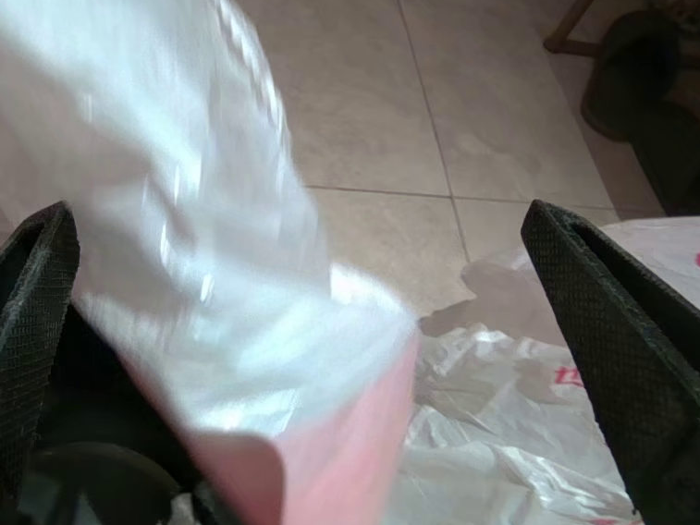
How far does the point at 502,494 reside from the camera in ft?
1.188

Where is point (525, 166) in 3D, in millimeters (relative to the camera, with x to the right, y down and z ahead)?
(197, -111, 725)

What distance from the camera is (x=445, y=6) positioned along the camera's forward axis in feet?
2.864

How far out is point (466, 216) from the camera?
66.0cm

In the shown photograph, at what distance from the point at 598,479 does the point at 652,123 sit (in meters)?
0.578

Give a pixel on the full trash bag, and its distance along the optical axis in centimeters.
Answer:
(545, 435), 35.5 centimeters

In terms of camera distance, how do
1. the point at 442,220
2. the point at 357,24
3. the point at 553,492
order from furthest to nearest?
the point at 357,24, the point at 442,220, the point at 553,492

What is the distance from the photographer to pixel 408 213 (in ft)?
2.099

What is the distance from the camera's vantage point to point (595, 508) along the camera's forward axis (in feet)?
1.117

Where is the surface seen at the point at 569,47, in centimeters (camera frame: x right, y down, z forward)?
(30.1, -30.2, 88.3)

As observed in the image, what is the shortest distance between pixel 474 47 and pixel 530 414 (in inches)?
23.97

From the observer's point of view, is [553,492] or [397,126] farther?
[397,126]

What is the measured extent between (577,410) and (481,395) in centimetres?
5.6

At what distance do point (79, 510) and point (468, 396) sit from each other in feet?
0.915

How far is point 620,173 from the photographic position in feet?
2.492

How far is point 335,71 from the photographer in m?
0.728

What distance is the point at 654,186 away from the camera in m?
0.758
